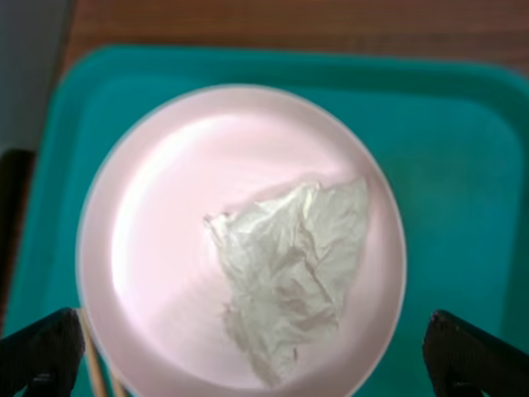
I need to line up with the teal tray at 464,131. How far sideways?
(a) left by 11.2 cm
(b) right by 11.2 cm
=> b
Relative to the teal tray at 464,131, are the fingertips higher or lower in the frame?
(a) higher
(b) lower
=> b
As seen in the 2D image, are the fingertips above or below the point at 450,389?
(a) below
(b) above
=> b
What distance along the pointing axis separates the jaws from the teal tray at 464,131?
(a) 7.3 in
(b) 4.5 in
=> b
